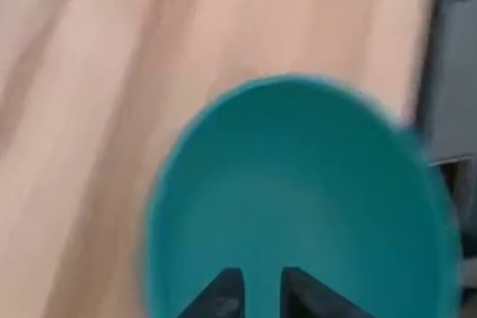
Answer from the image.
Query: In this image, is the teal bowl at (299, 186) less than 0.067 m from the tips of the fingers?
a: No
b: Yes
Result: a
